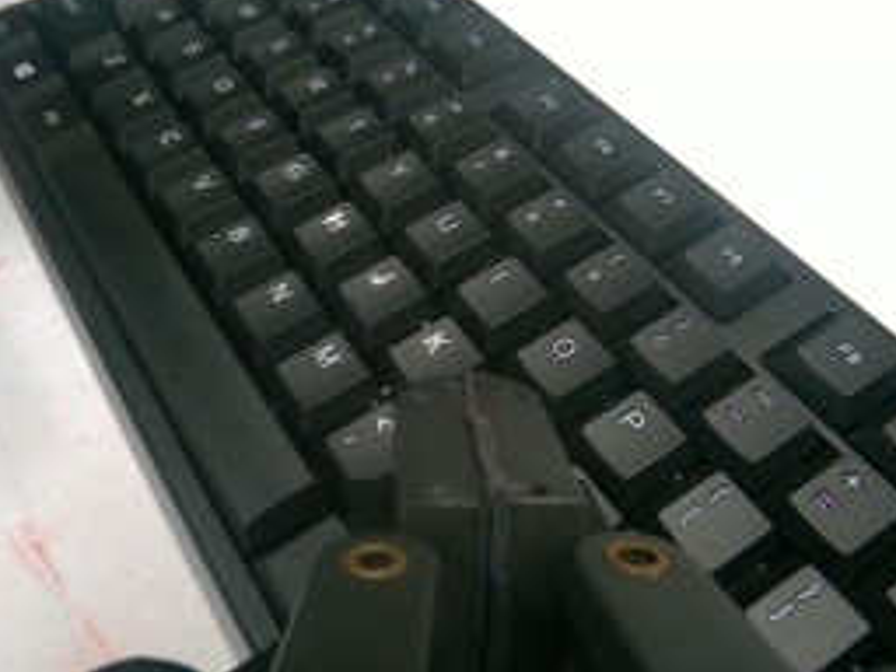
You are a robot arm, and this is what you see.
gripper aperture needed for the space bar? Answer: Approximately 1.6 cm.
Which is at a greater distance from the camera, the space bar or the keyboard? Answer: The keyboard.
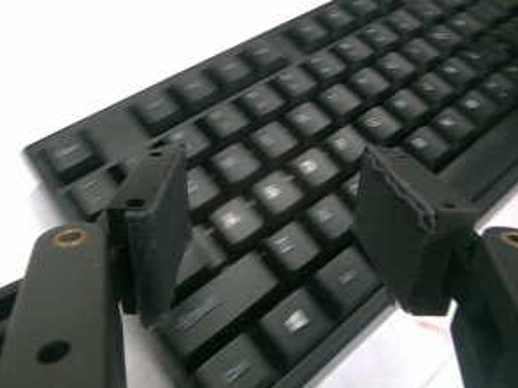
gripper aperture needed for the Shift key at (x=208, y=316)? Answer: Approximately 1.6 cm.
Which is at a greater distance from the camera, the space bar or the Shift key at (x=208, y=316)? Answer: The space bar.
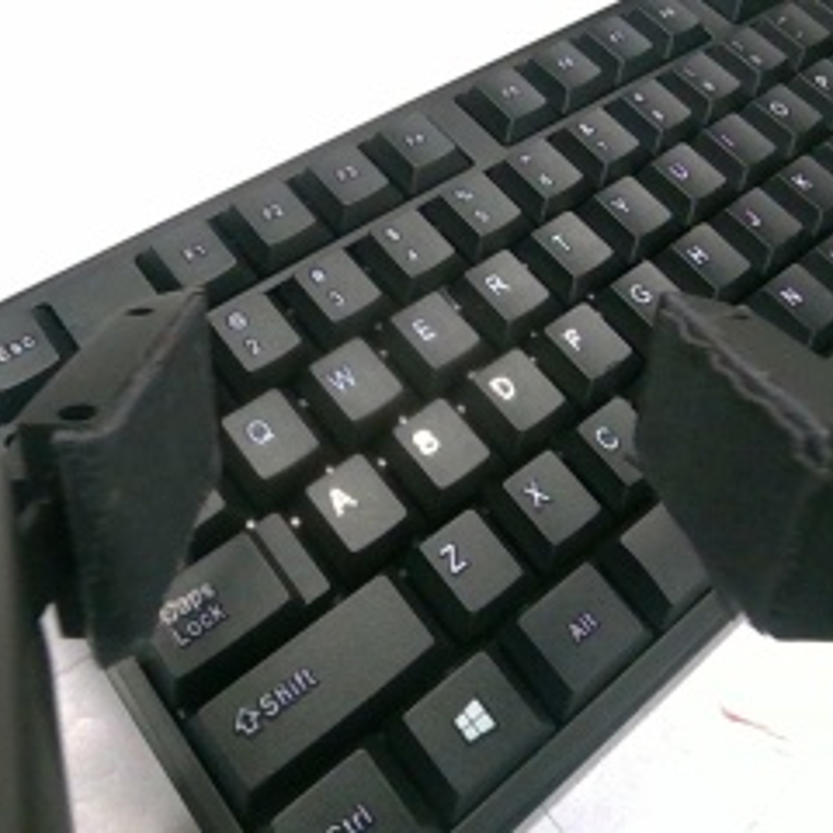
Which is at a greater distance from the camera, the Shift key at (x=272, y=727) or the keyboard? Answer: The keyboard.
